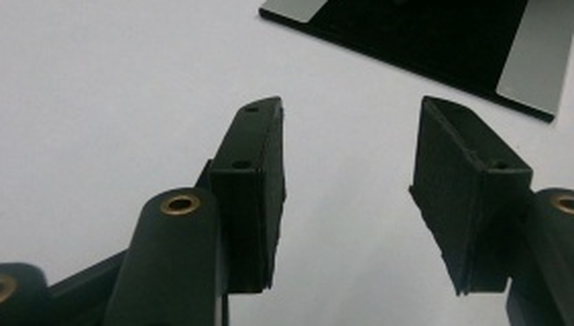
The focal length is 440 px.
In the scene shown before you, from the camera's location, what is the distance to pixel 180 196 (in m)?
0.08

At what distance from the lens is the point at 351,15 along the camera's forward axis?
0.24 metres

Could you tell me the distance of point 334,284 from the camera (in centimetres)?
14.9

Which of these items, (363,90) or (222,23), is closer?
(363,90)

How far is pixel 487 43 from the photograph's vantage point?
225 mm

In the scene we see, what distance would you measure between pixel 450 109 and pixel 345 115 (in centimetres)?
9.7

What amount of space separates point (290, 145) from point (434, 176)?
0.309ft

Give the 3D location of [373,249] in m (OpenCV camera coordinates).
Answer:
(0.031, 0.031, 0.157)

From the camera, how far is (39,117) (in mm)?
198

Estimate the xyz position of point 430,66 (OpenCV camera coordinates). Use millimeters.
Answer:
(72, -48, 214)

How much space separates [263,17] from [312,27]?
30 mm

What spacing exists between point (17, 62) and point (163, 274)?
0.20 metres

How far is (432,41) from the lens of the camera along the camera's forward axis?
22.6 cm

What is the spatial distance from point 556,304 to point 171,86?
184 mm

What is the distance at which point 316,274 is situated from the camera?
0.15 metres

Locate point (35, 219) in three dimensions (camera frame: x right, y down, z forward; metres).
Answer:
(-0.090, 0.020, 0.167)

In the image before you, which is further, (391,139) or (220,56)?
(220,56)

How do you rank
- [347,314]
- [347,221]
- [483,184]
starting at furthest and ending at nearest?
[347,221] > [347,314] > [483,184]

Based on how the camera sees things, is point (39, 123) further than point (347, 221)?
Yes

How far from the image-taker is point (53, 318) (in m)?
0.06

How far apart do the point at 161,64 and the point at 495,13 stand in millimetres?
185

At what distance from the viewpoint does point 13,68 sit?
0.22m

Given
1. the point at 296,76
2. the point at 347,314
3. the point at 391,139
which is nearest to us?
the point at 347,314
